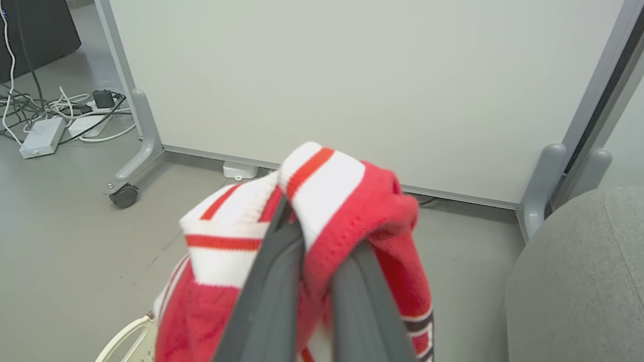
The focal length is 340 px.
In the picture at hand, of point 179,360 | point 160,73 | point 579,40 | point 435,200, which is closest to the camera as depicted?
point 179,360

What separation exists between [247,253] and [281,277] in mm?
22

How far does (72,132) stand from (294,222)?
1.37m

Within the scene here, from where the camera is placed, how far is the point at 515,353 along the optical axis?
0.45 metres

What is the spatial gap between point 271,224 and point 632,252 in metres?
0.40

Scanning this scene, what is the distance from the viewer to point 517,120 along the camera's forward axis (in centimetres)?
64.7

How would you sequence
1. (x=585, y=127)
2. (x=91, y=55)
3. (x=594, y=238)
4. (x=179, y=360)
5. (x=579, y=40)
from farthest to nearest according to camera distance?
1. (x=91, y=55)
2. (x=585, y=127)
3. (x=579, y=40)
4. (x=594, y=238)
5. (x=179, y=360)

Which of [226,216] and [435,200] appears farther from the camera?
[435,200]

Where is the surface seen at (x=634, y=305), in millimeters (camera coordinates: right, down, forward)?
(270, 108, 292)

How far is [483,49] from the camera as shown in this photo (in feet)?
1.92

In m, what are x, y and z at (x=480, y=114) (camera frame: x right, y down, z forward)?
(0.307, -0.131, 0.659)

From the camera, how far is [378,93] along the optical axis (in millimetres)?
688

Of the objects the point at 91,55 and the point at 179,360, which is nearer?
the point at 179,360

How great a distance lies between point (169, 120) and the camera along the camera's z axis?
2.913 feet

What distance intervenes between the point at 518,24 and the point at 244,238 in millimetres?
635

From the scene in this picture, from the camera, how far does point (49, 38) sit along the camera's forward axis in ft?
5.47

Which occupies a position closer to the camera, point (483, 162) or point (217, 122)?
point (483, 162)

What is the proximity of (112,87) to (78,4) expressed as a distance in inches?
71.10

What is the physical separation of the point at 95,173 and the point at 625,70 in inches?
49.51

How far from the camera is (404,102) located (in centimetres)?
68.5

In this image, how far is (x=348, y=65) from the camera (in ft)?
2.19

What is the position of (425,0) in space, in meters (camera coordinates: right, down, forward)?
(0.176, -0.307, 0.560)

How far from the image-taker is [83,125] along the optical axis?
3.800 feet
